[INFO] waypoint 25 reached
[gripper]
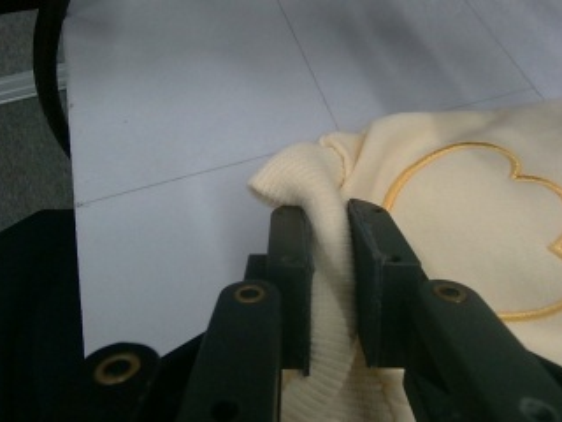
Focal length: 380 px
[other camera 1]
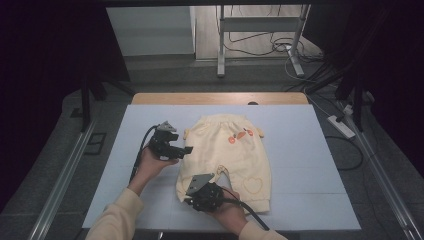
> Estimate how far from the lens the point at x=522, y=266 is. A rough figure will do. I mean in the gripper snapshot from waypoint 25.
9 cm
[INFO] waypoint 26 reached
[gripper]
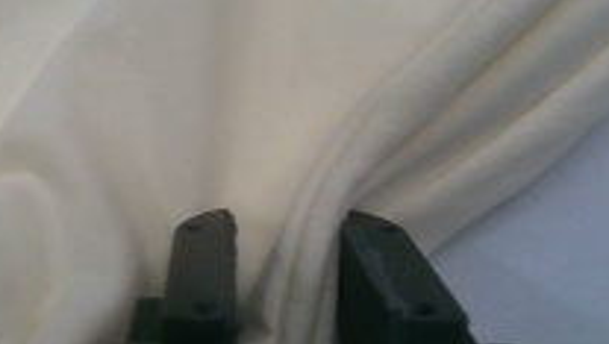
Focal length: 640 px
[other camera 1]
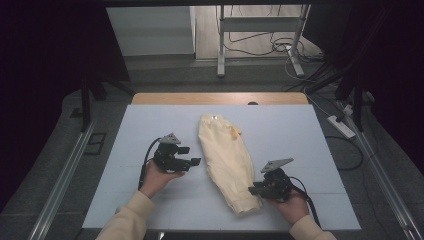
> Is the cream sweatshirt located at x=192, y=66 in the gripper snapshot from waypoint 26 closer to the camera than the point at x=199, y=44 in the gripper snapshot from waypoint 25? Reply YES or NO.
YES
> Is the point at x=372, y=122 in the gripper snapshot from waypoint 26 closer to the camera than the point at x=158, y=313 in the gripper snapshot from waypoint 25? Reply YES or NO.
YES
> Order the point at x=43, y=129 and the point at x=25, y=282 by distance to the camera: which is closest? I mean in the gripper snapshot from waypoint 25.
the point at x=25, y=282
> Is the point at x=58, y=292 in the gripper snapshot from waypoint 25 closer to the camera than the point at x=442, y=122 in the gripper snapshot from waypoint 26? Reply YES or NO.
NO
